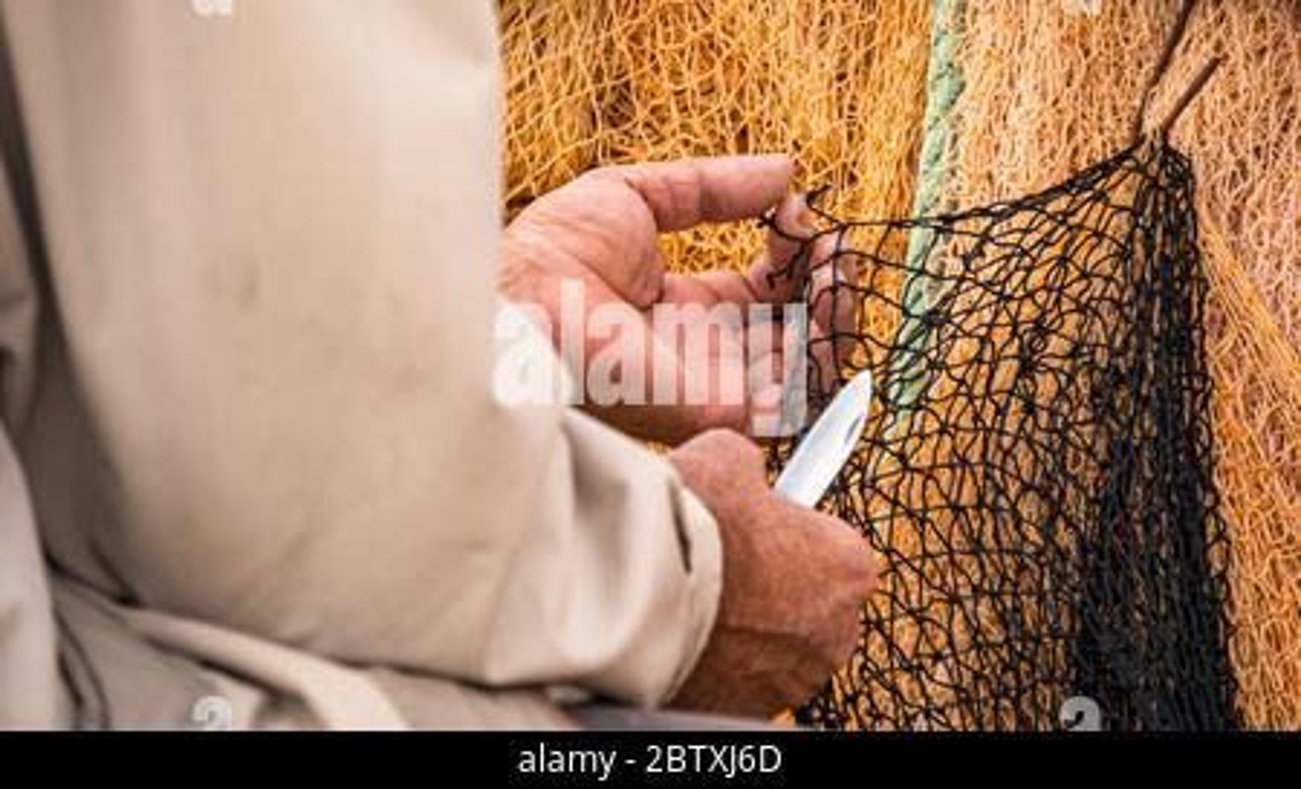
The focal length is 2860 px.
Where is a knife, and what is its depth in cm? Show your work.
Pixel: (828, 443)
Endpoints: (793, 501), (871, 374)
Size in the image = √((871 - 793)² + (501 - 374)²) = 149 px
Actual size ≈ 6.5 cm
Depth = focal length × actual size / size in the image = 2860 × 6.5 / 149 = 124.8 cm
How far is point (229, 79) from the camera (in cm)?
89.7
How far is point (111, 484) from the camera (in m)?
0.913
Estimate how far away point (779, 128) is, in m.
1.786
